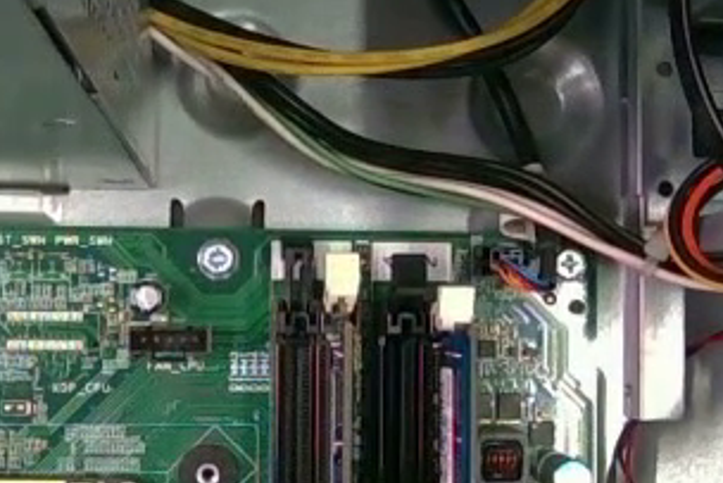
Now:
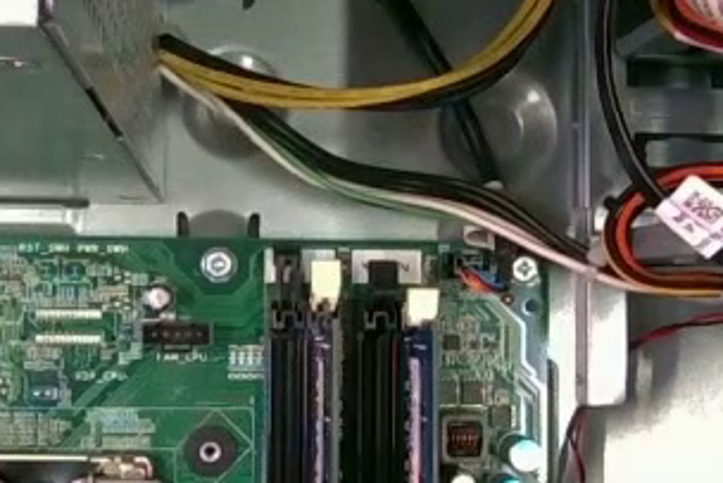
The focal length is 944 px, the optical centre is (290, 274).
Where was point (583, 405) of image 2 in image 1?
[634, 421]
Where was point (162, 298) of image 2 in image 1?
[153, 298]
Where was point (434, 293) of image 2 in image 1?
[468, 292]
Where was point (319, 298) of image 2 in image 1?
[334, 297]
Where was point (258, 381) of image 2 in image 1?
[263, 394]
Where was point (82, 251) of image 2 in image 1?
[60, 243]
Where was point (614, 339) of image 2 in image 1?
[670, 344]
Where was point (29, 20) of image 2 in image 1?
out of view
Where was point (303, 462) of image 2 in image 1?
out of view
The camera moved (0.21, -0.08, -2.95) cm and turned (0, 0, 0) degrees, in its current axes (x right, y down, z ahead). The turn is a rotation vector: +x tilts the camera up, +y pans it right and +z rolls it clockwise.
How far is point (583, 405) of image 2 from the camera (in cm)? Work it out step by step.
In image 1: (634, 421)
Lens distortion: small
With the camera's turn undone = (634, 421) rotated by (0, 0, 0) degrees = (634, 421)
Parallax in x = 634 - 583 = 51 px
Pixels from centre = 634 - 290 = 344 px
Depth = (focal length * move right - pixels from centre * move ahead) / parallax = (944 * 0.21 - 344 * (-2.95)) / 51 = (198.24 - (-1014.8)) / 51 = 1213.04 / 51 = 23.8 cm
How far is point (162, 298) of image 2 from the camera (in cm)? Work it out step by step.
In image 1: (153, 298)
Lens distortion: small
With the camera's turn undone = (153, 298) rotated by (0, 0, 0) degrees = (153, 298)
Parallax in x = 153 - 162 = -9 px, too small to triangulate
Estimated depth ~ 21.1 cm
